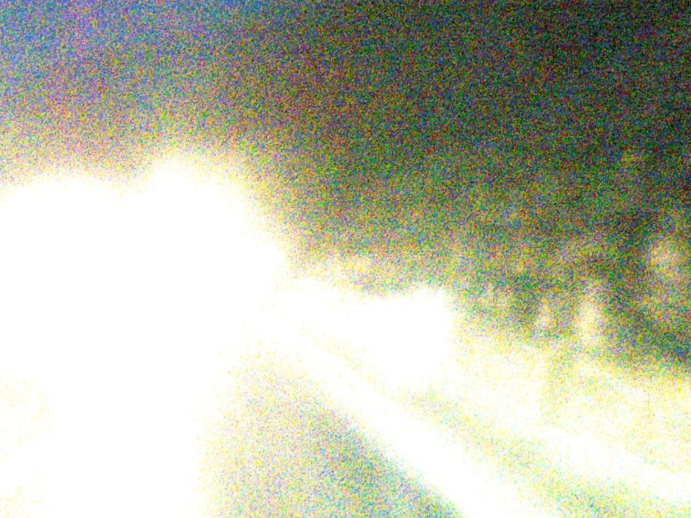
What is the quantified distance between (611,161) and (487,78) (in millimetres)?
23104

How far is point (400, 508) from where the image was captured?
28.8ft

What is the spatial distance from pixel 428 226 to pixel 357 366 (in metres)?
2.39

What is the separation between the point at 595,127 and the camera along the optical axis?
12227mm

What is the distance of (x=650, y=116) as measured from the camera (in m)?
10.9

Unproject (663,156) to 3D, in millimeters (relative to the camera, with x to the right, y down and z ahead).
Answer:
(2409, -748, 10289)

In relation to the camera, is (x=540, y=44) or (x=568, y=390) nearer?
(x=568, y=390)

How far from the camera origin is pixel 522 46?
2836 cm

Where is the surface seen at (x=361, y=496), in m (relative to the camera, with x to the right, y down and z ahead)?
(0.11, 1.57, 9.28)

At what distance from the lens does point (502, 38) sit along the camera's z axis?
2932cm

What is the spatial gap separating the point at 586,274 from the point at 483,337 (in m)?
3.76

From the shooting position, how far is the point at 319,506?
352 inches

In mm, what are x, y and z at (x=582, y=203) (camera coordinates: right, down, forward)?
(2161, -476, 12303)

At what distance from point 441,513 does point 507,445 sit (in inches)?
84.7

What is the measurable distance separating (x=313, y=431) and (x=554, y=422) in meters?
2.76

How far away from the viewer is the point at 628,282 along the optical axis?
10751 mm

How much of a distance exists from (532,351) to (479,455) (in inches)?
125

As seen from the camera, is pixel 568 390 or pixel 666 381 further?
pixel 568 390

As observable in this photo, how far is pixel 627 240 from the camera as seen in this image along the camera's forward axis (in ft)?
35.6

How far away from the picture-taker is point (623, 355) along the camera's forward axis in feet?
32.7

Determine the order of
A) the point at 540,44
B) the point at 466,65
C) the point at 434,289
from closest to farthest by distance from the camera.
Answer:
the point at 434,289 → the point at 540,44 → the point at 466,65

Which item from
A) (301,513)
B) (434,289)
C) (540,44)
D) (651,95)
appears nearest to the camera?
(301,513)

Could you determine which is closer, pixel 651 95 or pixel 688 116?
pixel 688 116
